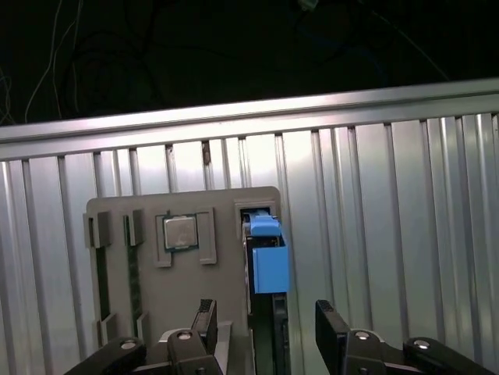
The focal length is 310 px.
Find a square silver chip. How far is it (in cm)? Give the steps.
Pixel: (181, 231)
Edges: (164, 233), (197, 231)
Span in pixels = sqrt((197 - 164)^2 + (233 - 231)^2) = 33 px
True span: about 3.3 cm
Depth = focal length * true span / span in pixels = 310 * 3.3 / 33 = 31.0 cm
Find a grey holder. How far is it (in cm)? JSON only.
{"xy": [194, 294], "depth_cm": 33.0}
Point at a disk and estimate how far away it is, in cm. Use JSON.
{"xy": [270, 266], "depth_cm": 17.7}
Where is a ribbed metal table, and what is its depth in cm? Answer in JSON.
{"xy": [374, 234], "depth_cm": 33.7}
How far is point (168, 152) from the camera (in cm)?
34.0
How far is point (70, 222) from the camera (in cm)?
33.7
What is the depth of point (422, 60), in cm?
113.7
